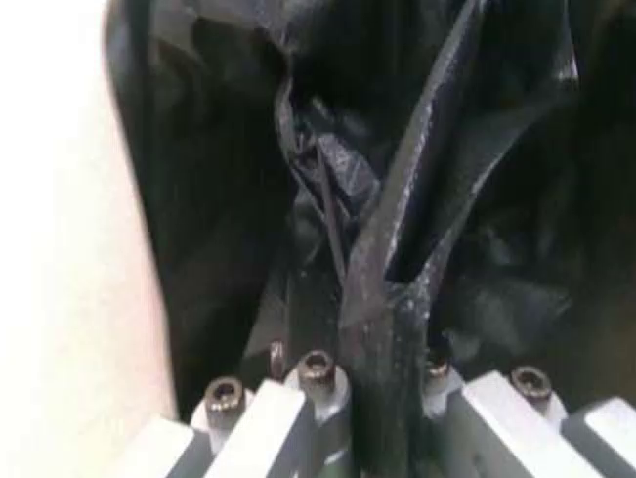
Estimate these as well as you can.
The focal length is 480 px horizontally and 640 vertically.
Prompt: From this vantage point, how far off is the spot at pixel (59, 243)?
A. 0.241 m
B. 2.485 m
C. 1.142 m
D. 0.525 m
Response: A.

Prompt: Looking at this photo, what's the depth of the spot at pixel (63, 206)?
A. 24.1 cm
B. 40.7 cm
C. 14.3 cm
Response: A.

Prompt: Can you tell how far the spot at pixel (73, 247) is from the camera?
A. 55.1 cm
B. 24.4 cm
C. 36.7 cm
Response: B.

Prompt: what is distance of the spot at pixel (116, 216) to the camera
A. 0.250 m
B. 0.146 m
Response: A.

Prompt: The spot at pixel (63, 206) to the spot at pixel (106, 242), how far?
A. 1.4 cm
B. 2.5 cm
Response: B.

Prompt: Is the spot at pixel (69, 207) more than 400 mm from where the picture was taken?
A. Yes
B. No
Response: B.

